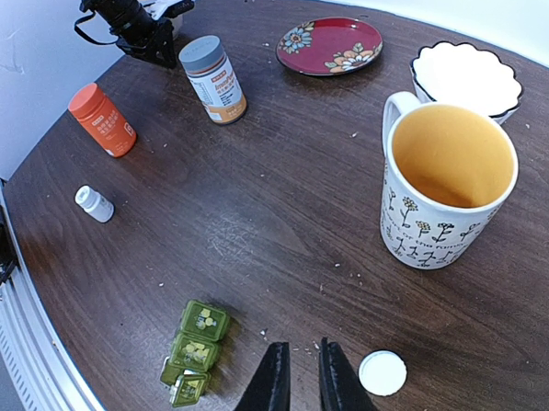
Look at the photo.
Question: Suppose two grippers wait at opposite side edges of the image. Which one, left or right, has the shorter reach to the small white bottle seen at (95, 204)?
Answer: Left.

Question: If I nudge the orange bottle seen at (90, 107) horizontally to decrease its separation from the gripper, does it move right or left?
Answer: Right.

